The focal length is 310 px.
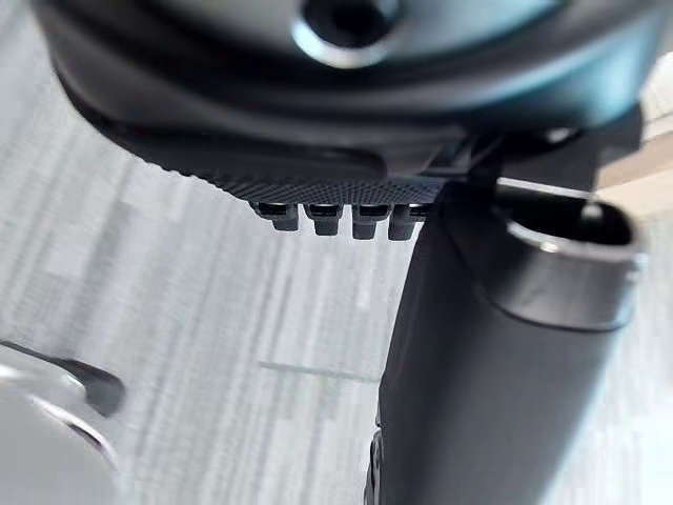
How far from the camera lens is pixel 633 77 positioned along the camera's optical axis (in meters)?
0.04

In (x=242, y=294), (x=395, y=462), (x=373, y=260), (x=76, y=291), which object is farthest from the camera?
(x=373, y=260)

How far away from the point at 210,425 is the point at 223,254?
0.32 meters

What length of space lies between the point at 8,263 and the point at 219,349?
336 millimetres

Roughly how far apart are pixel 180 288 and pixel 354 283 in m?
0.39

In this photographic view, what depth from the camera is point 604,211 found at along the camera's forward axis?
1.88 inches

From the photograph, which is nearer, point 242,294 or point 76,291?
point 76,291

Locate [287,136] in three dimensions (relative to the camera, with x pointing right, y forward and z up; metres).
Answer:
(-0.010, 0.052, 0.022)

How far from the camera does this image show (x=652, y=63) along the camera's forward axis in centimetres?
4.3

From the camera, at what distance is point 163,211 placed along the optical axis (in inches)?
22.60

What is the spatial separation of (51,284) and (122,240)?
0.12 m

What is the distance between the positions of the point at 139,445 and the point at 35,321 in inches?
9.94

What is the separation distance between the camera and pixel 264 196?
3.35 inches

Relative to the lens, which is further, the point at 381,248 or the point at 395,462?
the point at 381,248

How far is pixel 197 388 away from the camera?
571 mm

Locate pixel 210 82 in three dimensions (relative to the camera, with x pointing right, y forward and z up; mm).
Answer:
(-20, 44, 26)

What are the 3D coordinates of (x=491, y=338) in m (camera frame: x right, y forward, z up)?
(0.023, 0.050, -0.011)

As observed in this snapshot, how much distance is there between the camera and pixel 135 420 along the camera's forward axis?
51.7 cm

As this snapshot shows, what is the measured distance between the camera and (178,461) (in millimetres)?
544

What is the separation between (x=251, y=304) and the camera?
64.1 cm

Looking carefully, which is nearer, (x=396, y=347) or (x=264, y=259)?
(x=396, y=347)

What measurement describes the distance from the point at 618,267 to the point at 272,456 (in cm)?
72.7

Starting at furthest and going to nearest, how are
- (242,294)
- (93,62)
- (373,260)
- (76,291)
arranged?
(373,260) → (242,294) → (76,291) → (93,62)
